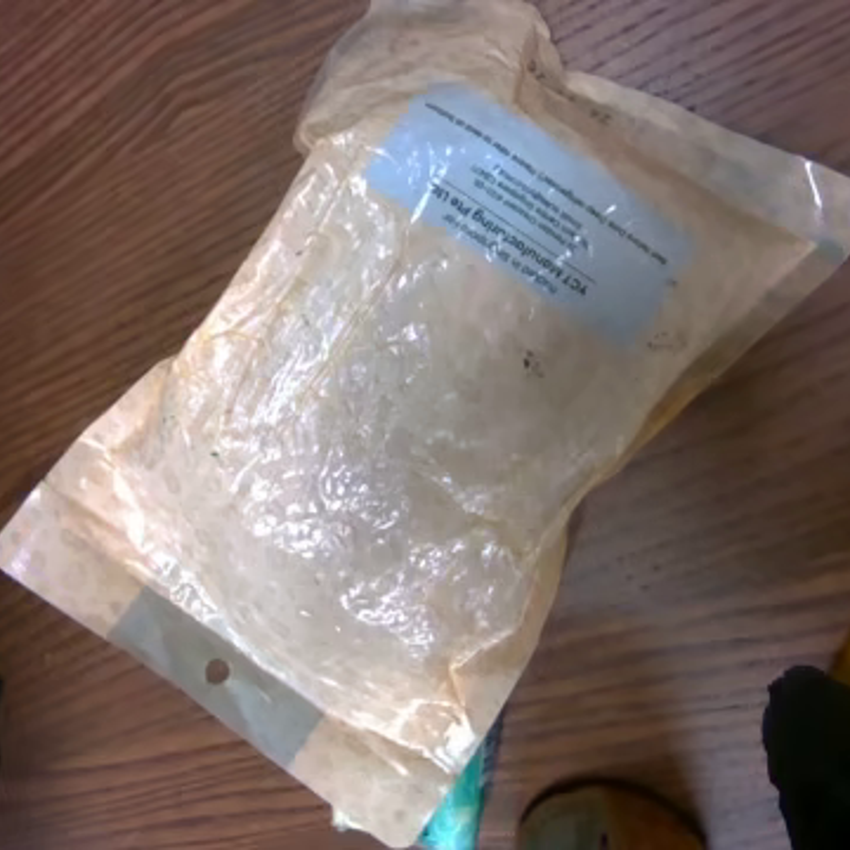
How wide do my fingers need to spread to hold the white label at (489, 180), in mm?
Probably around 31 millimeters.

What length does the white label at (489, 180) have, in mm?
I'd guess 77 millimeters.

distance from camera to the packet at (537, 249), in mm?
187 millimeters.

